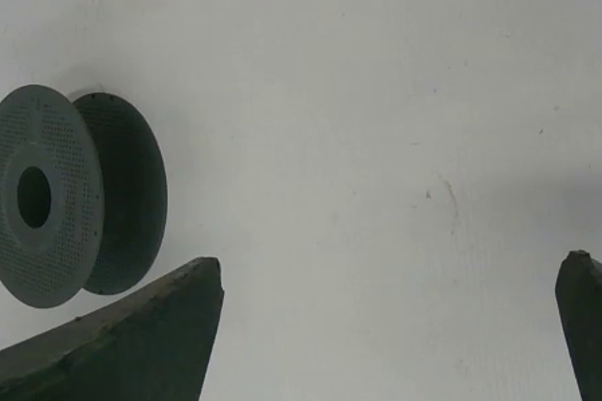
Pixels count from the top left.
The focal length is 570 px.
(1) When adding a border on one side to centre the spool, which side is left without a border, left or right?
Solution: Right
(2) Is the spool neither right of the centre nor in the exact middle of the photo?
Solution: Yes
